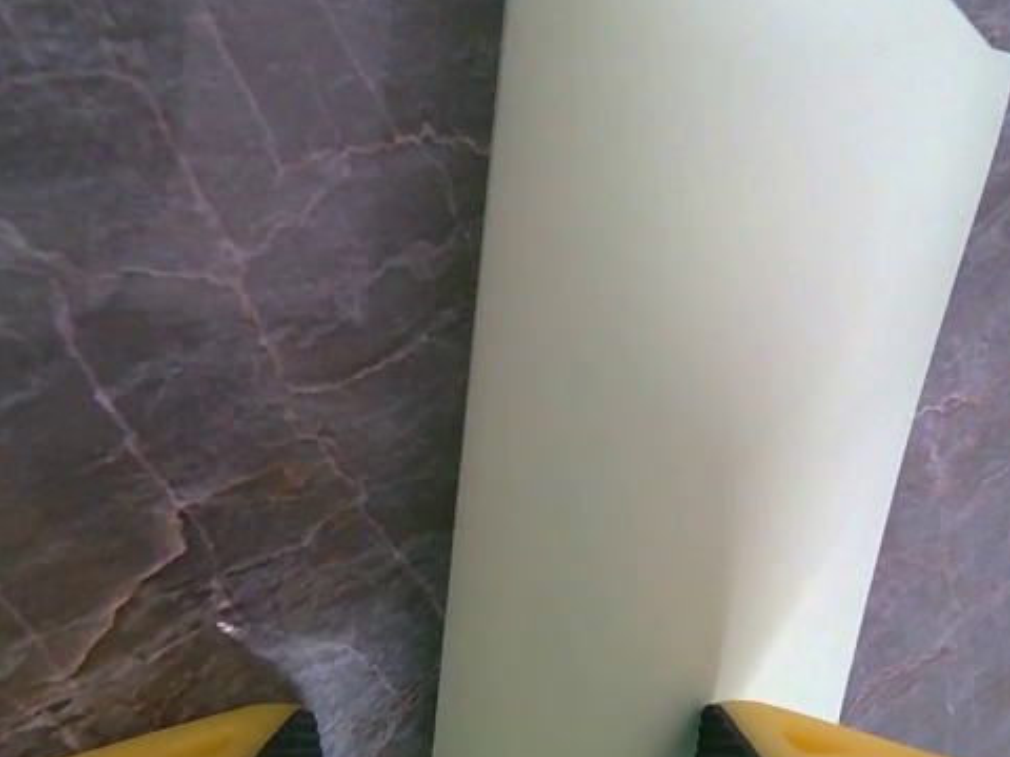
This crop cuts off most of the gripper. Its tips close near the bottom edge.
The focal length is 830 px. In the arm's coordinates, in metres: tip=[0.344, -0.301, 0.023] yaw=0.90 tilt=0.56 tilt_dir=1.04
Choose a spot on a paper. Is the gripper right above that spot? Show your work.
Paper: at (714, 345)
Where the gripper would land: (486, 718)
Gap right in the picture: about 0.030 m
Gap up in the picture: about 0.041 m
Picture right, in the arm's axes = (cos(yaw), sin(yaw)) = (cos(0.90), sin(0.90)) = (0.622, 0.783)
Picture up, in the arm's axes = (-sin(yaw), cos(yaw)) = (-0.783, 0.622)
Move = gap right * picture right + gap up * picture up = 0.030 * (0.622, 0.783) + 0.041 * (-0.783, 0.622) = (-0.013, 0.049) m
Goal = tip + move = (0.344, -0.301) + (-0.013, 0.049) = (0.331, -0.252) m
Distance to move = sqrt((-0.013)^2 + 0.049^2) = 0.051 m
Lined up (within 0.02 m)? 0.051 >= 0.02, so no
